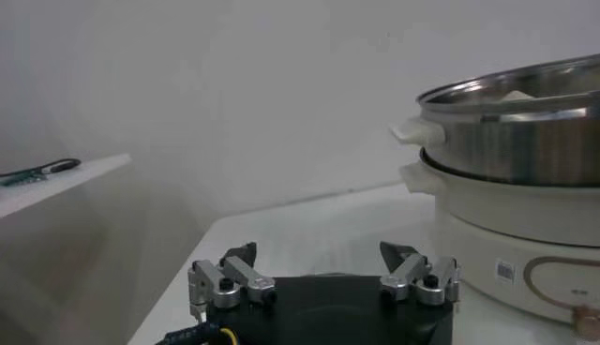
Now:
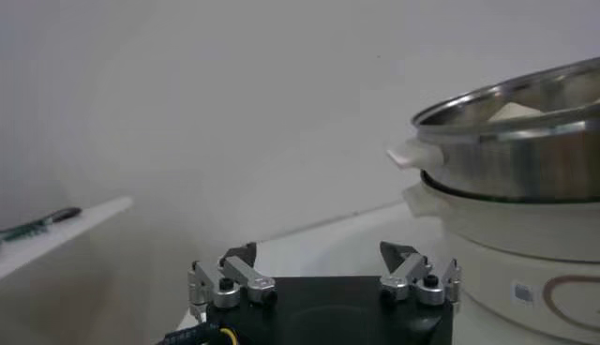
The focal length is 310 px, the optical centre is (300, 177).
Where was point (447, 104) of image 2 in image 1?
[454, 87]
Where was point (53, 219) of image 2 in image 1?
[52, 169]
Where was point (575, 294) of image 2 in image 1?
[552, 274]
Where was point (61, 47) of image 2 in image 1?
out of view
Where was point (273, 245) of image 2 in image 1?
[268, 217]
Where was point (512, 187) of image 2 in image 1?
[508, 168]
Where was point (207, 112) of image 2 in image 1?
[212, 75]
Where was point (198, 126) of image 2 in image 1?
[201, 89]
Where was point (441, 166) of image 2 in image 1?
[441, 144]
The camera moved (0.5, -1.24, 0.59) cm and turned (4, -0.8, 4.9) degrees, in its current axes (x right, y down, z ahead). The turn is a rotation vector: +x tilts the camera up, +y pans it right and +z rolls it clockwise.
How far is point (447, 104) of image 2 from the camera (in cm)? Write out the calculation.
Match in image 1: (454, 87)
Lens distortion: small
Corrected for the turn = (454, 87) rotated by (-4, 0.8, -4.9) degrees = (449, 97)
Disparity in y = 97 − 104 = -7 px, too small to triangulate
Depth by eye ≈ 42.7 cm
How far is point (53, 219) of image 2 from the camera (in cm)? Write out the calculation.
Match in image 1: (52, 169)
Lens distortion: small
Corrected for the turn = (52, 169) rotated by (-4, 0.8, -4.9) degrees = (59, 211)
Disparity in y = 211 − 219 = -8 px, too small to triangulate
Depth by eye ≈ 54.6 cm
